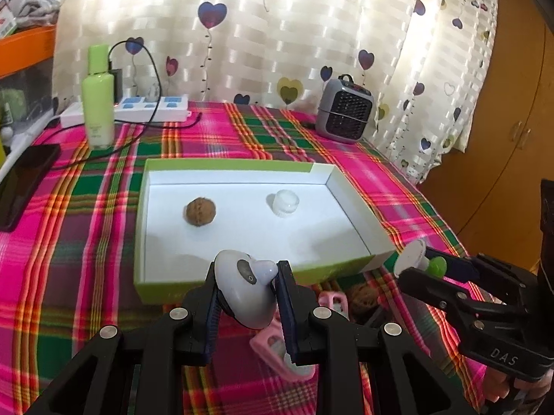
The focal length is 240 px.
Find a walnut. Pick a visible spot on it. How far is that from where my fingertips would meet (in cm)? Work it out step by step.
Where the fingertips would meet: pixel (248, 269), depth ≈ 13.1 cm
Walnut: pixel (201, 209), depth ≈ 21.0 cm
Forward = object depth - fingertip depth = 21.0 - 13.1 = 7.9 cm
Right of the fingertips ≈ -4.3 cm
Down from the fingertips ≈ -3.4 cm
Distance = √(forward² + right² + down²) = √(7.9² + (-4.3)² + (-3.4)²) = 9.6 cm
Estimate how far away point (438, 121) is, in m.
0.649
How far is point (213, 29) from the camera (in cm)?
39.1
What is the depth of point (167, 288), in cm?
14.2
